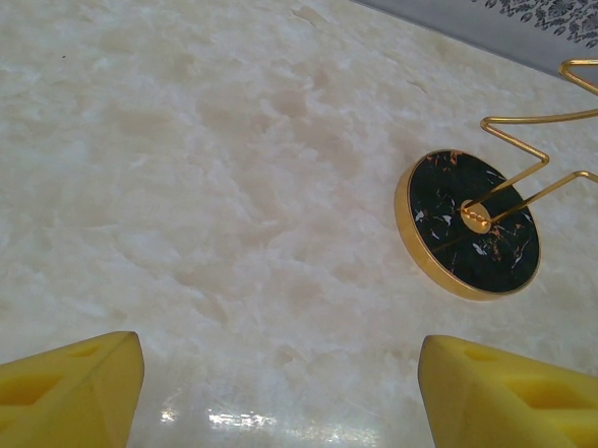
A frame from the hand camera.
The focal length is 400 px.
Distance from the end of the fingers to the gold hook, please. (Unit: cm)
25.4
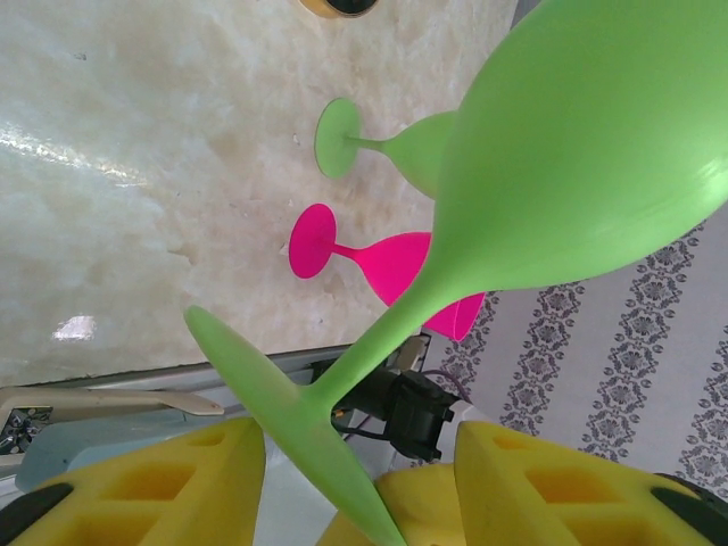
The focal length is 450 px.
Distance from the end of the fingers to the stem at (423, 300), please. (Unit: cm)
3.8
